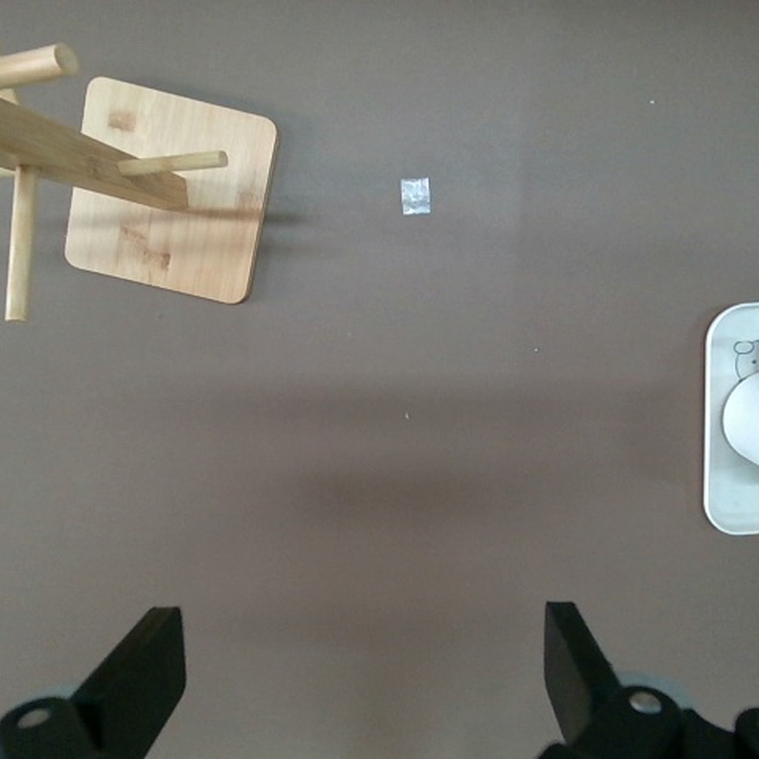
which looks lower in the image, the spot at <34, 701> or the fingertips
the spot at <34, 701>

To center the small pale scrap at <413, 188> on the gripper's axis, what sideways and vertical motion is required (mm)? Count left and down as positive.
(-16, -201)

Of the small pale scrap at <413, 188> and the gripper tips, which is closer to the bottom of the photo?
the gripper tips

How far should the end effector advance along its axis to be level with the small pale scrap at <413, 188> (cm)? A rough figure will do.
39

